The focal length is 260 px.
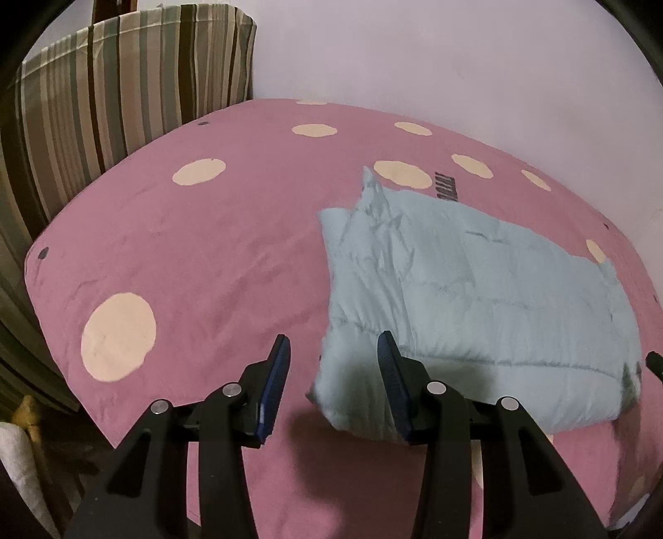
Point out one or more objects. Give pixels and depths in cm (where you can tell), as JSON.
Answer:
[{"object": "striped fabric panel", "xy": [120, 79]}, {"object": "bed", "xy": [199, 257], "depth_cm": 22.4}, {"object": "pale wall", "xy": [456, 62]}, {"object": "light blue quilted jacket", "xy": [468, 299], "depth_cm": 16.7}]

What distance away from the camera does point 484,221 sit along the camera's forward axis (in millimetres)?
224

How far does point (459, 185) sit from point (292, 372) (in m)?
0.390

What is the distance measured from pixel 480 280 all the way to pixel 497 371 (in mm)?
75

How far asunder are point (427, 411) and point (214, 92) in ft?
3.095

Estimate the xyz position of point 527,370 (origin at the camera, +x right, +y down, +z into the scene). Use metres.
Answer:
(0.134, 0.066, 0.131)

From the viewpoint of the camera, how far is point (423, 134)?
532 mm

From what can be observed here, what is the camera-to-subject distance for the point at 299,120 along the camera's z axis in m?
0.528

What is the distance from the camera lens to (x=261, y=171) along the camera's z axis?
0.351m

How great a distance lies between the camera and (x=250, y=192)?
1.018 feet

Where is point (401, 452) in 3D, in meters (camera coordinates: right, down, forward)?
(0.042, 0.111, 0.128)

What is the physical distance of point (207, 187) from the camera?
0.316m

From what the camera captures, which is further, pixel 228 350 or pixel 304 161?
pixel 304 161

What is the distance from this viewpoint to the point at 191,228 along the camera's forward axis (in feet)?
0.833

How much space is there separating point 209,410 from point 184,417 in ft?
0.046

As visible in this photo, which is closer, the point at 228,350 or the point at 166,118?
the point at 228,350

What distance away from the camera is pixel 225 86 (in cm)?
64.5

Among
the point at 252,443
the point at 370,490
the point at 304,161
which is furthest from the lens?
the point at 304,161
